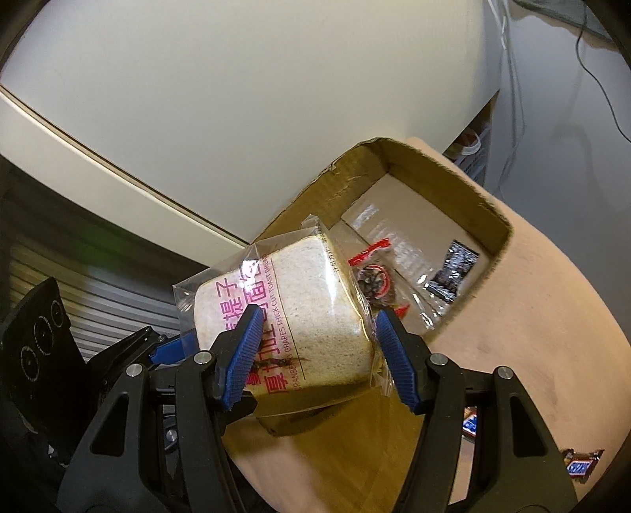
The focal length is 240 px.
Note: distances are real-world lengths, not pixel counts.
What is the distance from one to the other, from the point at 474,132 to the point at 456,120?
199 millimetres

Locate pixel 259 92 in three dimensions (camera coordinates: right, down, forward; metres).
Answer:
(-0.047, -0.131, 0.168)

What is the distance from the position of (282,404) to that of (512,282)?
8.35 inches

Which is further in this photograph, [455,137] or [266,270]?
[455,137]

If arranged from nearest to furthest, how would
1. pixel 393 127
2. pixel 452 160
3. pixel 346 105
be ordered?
pixel 346 105 → pixel 393 127 → pixel 452 160

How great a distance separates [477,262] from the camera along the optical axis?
0.187 metres

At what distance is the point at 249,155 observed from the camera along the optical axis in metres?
0.203

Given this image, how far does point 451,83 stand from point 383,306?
1.189 ft

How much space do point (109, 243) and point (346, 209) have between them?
0.346m

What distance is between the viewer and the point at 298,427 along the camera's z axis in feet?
0.534

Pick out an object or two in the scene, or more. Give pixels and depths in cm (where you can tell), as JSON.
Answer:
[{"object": "tan tabletop", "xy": [532, 316]}, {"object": "box", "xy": [454, 174], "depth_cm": 16.6}, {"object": "red-wrapped snack", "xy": [375, 276], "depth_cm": 20.2}, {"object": "black packet", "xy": [454, 268], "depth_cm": 18.9}]

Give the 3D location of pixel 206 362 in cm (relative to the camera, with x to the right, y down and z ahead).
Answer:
(-3.8, 3.9, 7.2)

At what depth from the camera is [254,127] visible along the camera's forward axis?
188mm

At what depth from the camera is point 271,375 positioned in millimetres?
111

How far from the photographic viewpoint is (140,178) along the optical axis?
0.154 m

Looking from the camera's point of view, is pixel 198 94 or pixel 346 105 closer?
pixel 198 94

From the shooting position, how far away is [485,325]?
0.555 ft

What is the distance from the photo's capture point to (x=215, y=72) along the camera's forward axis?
0.136 metres
